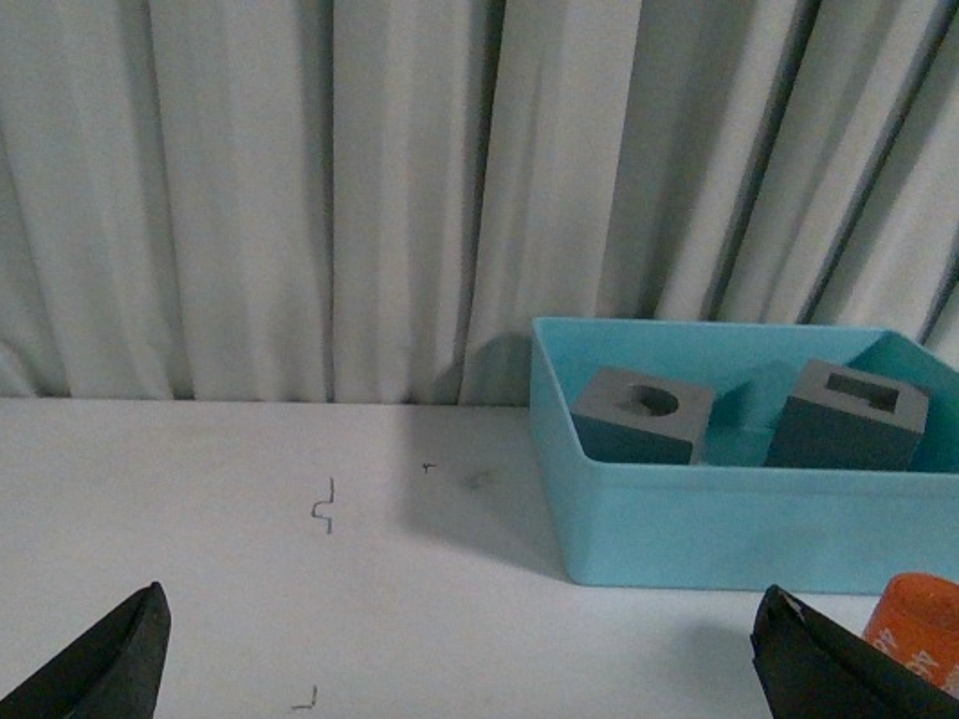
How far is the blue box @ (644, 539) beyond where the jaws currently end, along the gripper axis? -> The blue box @ (644, 539) is 28.5 cm ahead.
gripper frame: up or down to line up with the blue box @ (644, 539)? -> The gripper should go down.
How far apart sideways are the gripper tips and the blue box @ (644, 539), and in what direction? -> Close to 15.8 cm to the right.
